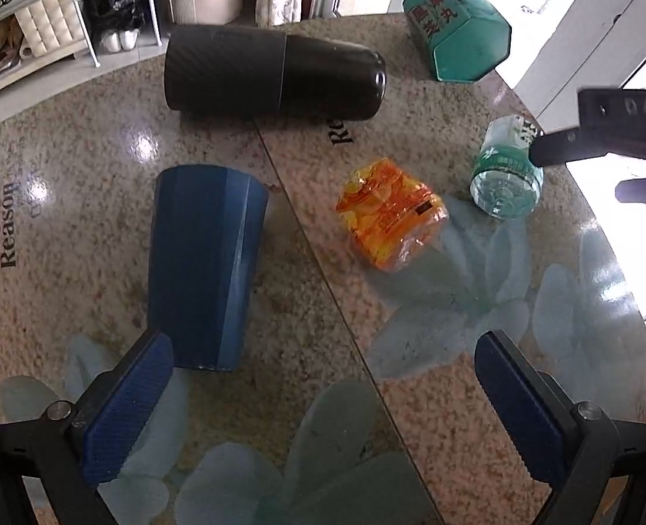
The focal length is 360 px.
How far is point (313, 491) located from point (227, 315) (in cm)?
13.9

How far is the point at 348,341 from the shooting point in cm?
25.2

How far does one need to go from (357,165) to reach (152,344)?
0.788 feet

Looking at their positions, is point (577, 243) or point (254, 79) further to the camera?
point (577, 243)

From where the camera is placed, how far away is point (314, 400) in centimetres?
23.6

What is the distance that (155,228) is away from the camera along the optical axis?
0.196 m

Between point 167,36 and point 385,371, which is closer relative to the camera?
point 385,371

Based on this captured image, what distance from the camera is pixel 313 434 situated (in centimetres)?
22.8

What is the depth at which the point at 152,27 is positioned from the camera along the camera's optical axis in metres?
1.196

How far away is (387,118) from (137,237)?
24.7cm

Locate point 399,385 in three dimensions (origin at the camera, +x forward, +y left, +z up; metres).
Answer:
(0.247, -0.055, -0.090)

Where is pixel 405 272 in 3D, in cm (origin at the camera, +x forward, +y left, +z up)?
(27.5, -6.3, -0.8)

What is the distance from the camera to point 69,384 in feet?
0.680

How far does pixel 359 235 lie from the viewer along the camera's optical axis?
239 mm

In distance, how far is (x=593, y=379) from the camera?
0.270 meters

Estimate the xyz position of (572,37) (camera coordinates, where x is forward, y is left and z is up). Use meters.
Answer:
(0.470, -0.484, 0.420)

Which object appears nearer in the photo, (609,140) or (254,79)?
(609,140)

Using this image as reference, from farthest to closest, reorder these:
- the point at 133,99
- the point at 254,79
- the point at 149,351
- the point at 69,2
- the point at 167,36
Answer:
the point at 167,36
the point at 69,2
the point at 133,99
the point at 254,79
the point at 149,351

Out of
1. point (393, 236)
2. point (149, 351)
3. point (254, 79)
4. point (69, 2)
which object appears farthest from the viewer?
point (69, 2)

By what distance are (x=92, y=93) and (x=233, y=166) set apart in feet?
0.618

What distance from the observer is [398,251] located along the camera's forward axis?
23.1cm

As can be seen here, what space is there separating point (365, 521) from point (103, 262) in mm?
272

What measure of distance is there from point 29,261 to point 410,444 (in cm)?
33.1
